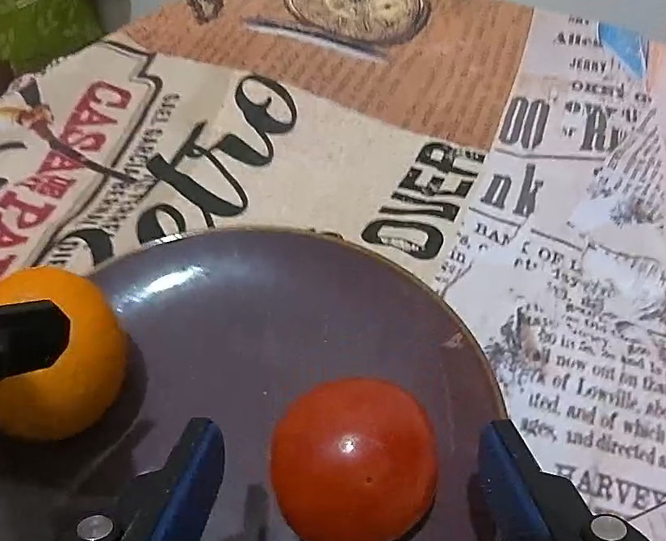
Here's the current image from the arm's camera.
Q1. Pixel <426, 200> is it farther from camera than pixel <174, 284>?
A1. Yes.

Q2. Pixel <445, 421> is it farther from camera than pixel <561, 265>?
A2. No.

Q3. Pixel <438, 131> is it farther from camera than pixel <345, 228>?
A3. Yes.

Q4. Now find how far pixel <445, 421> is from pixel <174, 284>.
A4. Roughly 12.3 cm.

